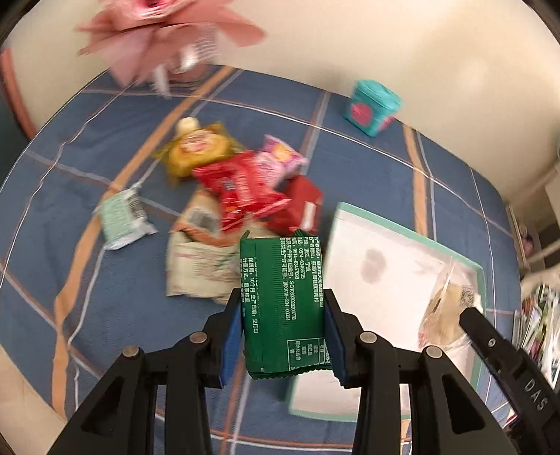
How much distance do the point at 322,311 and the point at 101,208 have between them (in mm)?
259

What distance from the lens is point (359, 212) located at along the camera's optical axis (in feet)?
0.861

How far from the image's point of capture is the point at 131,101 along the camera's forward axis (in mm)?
331

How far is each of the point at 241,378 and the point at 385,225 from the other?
0.240m

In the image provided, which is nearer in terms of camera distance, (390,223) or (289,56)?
(390,223)

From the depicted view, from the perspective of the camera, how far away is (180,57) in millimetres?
242

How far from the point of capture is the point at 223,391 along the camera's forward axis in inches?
6.71

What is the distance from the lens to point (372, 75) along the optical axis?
0.377 metres

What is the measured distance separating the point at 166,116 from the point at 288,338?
381 mm

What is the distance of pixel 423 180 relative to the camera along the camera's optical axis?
1.164 ft

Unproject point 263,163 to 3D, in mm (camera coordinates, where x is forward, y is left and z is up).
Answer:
(257, 19, 75)

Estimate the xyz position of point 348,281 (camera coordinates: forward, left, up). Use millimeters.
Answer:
(246, -78, -61)

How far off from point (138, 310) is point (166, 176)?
0.560 ft

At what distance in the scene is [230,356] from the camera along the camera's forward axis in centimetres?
7.2

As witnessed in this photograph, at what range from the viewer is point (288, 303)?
0.334ft

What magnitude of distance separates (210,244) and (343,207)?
156mm

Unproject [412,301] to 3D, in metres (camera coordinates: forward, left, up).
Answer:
(0.248, -0.173, -0.094)

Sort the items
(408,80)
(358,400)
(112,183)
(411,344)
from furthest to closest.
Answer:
(408,80), (112,183), (411,344), (358,400)

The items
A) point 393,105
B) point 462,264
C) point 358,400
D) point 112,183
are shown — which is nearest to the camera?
point 358,400

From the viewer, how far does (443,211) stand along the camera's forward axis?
335 mm

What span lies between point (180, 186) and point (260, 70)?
355 millimetres

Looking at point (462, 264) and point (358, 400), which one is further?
point (462, 264)

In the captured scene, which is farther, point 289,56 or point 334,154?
point 289,56
